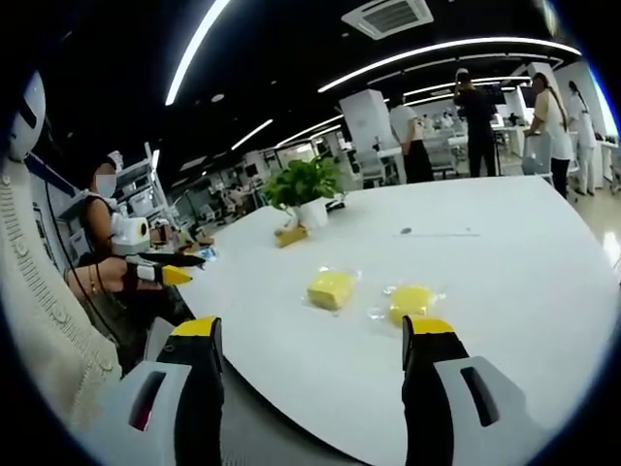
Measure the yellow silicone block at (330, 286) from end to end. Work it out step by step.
Actual span ~ 8.9 cm
Endpoints: (320, 307), (337, 273)
Span in the image = sqrt((337 - 320)**2 + (307 - 273)**2) = 38 px
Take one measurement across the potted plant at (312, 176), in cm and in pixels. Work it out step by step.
Actual span ~ 27.7 cm
Endpoints: (292, 209), (324, 158)
Span in the image = sqrt((324 - 292)**2 + (209 - 158)**2) = 60 px
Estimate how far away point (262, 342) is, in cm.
39.1
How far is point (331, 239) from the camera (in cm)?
78.1
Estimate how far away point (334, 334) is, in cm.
35.9
